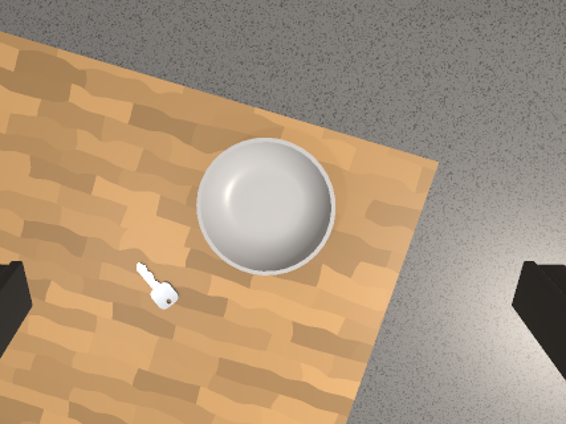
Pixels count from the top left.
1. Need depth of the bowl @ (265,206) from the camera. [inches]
15
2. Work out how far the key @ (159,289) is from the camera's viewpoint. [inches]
16
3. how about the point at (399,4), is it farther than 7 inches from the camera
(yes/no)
Yes.
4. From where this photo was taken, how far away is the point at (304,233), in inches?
15
